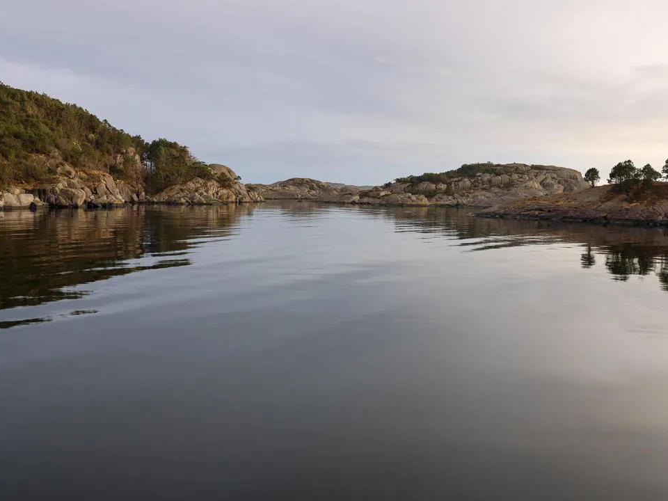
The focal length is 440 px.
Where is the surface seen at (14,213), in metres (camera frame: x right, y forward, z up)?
(-51.65, 68.35, 5.89)

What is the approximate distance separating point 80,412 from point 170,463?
239 cm

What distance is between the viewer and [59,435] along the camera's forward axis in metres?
6.17

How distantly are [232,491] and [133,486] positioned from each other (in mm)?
1190

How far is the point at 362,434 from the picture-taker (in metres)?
6.55

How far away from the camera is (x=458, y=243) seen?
38209 millimetres

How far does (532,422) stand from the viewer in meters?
7.18

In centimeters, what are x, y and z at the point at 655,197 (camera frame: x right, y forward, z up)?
(5570, 7917, 911)

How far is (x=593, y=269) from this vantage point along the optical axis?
25.0m

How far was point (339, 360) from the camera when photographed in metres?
9.77

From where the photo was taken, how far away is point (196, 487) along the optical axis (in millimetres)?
5161

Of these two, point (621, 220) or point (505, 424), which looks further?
point (621, 220)

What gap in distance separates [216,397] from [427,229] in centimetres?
5102

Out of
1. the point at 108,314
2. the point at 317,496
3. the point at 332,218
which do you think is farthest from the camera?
the point at 332,218

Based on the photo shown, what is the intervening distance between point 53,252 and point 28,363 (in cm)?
2003

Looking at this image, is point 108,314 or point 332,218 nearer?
point 108,314

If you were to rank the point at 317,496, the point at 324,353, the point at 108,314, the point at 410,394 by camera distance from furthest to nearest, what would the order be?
the point at 108,314
the point at 324,353
the point at 410,394
the point at 317,496

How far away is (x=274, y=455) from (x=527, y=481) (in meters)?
3.23

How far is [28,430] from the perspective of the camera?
6.28m

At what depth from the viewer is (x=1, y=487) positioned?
16.3 ft

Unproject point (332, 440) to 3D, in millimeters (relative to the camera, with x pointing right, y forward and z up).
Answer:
(-25, 6362, -2745)

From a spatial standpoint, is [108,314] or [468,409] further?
[108,314]

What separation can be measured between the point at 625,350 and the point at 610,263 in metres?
19.5
